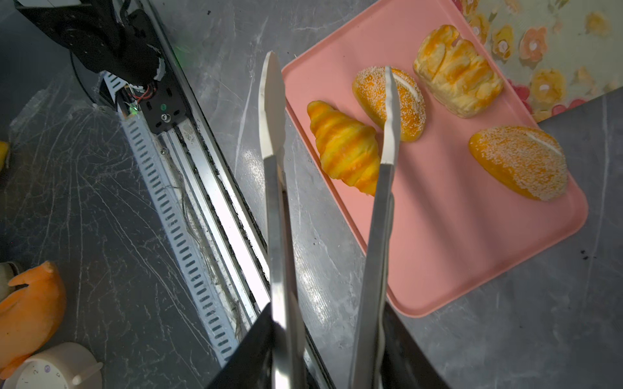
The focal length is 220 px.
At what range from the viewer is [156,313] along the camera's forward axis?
341 millimetres

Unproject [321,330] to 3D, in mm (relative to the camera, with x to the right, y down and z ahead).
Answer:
(-7, 194, 317)

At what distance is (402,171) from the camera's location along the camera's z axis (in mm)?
310

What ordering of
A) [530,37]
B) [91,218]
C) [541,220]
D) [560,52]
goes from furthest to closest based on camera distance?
[91,218] > [541,220] > [530,37] > [560,52]

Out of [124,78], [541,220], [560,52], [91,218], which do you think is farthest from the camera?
[91,218]

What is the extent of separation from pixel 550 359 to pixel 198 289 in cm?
48.9

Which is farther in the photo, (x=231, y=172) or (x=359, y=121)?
(x=231, y=172)

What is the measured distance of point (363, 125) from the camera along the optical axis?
11.16 inches

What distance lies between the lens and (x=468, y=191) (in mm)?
297

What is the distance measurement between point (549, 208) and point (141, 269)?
1.955 feet

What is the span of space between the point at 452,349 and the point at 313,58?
1.422ft

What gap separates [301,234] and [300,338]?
259mm

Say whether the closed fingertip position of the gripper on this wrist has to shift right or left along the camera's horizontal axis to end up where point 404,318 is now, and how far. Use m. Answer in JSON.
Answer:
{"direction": "right", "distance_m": 0.108}

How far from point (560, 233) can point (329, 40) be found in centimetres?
39.5

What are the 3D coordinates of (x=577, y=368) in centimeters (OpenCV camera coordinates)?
(31.3, 21.3, 27.3)

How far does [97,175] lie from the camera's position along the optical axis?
14.51 inches

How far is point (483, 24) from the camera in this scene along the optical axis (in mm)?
291

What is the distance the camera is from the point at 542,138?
0.250 metres

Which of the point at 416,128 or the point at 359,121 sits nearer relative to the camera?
the point at 416,128

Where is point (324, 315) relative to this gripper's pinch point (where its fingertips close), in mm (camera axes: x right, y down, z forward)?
(-1, 122, 223)

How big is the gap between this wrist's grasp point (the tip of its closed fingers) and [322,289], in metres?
0.242

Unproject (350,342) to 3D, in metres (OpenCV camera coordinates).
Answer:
(0.034, 0.205, 0.310)

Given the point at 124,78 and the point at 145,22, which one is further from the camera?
the point at 145,22

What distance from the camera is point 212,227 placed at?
0.344 m

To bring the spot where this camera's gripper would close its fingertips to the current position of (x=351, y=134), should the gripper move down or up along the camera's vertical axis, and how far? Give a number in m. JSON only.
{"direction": "up", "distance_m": 0.114}

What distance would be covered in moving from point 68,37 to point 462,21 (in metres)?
0.478

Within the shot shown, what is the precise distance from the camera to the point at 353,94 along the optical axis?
1.063 ft
